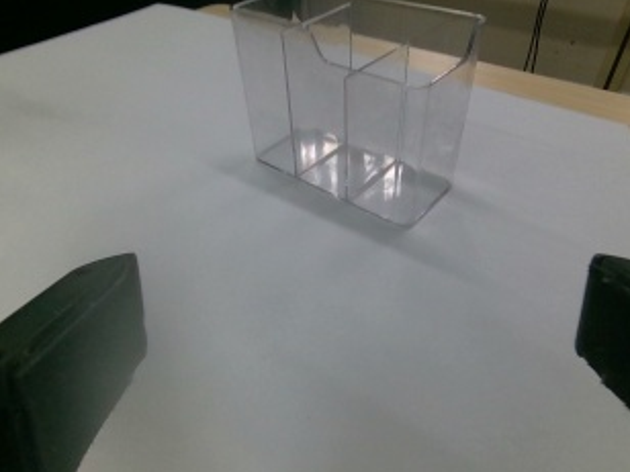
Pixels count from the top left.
When you look at this photo, can you tell me which of the two, the spot at (x=530, y=450) or the spot at (x=82, y=158), is positioned farther away from the camera that took it?
The spot at (x=82, y=158)
Which object lies further away from the lens, the spot at (x=252, y=150) or the box at pixel (x=354, y=105)?
The spot at (x=252, y=150)
Could you check which is nearer to the camera, the spot at (x=526, y=80) or the spot at (x=313, y=180)?
The spot at (x=313, y=180)
